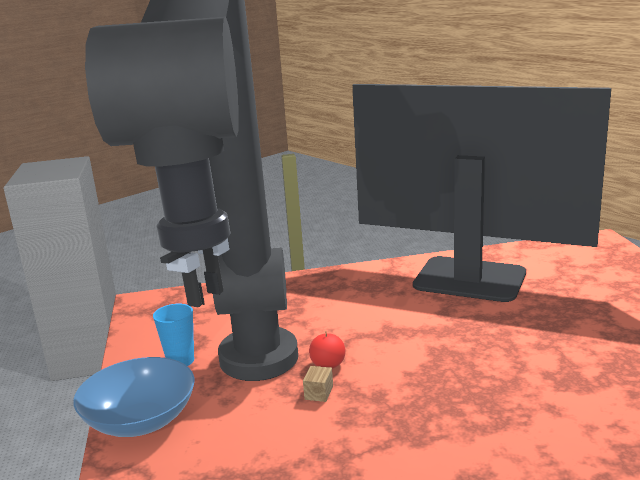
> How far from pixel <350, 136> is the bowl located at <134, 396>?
4.10 m
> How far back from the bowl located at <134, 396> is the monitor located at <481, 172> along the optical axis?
0.21 m
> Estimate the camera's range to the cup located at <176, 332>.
1.28 m
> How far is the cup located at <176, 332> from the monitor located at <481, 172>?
0.67 m
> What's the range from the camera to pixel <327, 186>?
4.86 m
